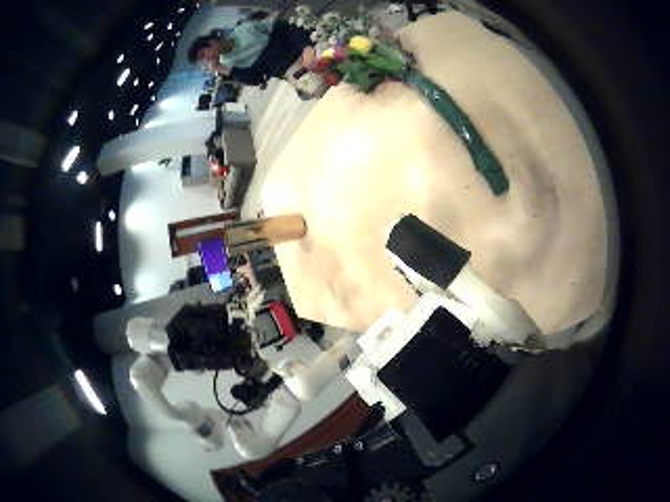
Question: For this image, determine the depth of the point at x=222, y=346.
(A) 12.2 cm
(B) 7.2 cm
(C) 20.7 cm
Answer: (C)

Question: Could you estimate how far the point at x=325, y=153 is from the camera?
(A) 44.8 cm
(B) 73.9 cm
Answer: (A)

Question: Is the point at x=440, y=141 or the point at x=262, y=143 the nearer one?
(A) the point at x=440, y=141
(B) the point at x=262, y=143
Answer: (A)

Question: 90 cm — is the point at x=336, y=243 closer than that to the camera?
(A) No
(B) Yes
Answer: (B)

